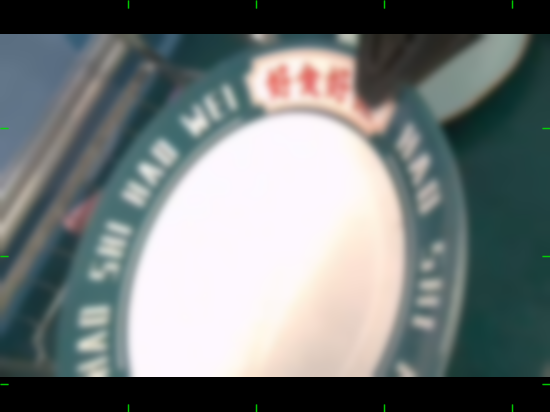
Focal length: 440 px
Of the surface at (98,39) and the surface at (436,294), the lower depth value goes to the surface at (436,294).
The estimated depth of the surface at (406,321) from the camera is 13.9 cm.
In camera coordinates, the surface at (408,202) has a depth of 15.5 cm.
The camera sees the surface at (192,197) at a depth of 23.3 cm.
